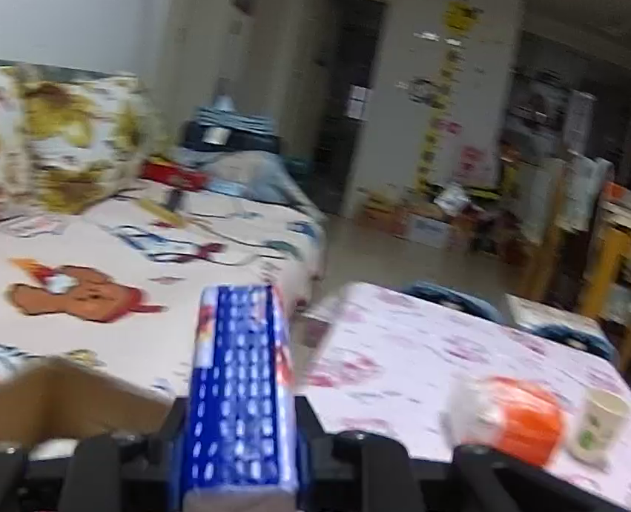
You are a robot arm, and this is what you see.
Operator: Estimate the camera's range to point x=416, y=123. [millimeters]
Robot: 3934 mm
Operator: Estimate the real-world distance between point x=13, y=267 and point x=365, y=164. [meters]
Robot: 3.390 m
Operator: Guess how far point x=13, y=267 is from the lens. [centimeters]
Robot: 87.5 cm
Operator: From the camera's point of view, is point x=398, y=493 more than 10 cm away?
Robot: no
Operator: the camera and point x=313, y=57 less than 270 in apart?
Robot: yes
